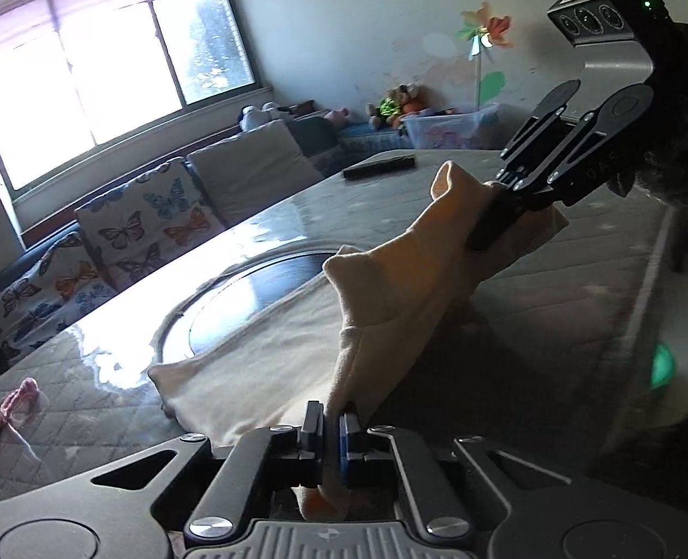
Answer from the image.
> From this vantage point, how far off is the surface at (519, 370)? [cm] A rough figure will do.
27 cm.
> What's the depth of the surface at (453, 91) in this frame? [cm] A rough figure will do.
Looks like 188 cm.
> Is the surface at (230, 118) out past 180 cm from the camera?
yes
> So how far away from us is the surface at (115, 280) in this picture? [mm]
I'd say 1650 mm.
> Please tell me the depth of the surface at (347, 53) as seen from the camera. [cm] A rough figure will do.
Roughly 224 cm.
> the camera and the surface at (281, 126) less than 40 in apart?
no
